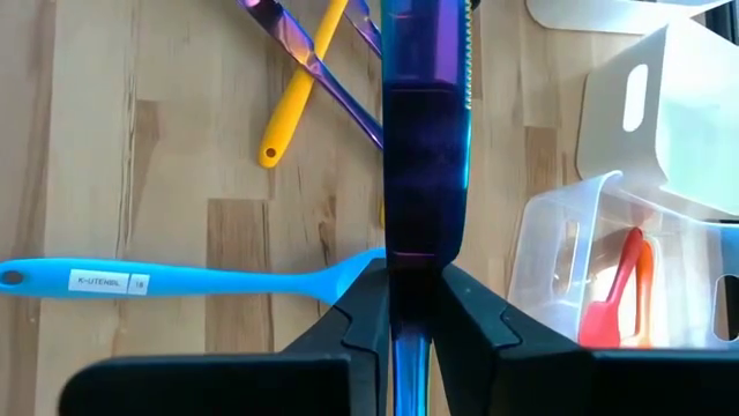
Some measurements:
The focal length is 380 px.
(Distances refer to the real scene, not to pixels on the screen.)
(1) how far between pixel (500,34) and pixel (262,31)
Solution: about 21.2 cm
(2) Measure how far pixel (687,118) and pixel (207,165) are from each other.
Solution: about 49.1 cm
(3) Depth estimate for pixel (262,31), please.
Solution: about 26.9 cm
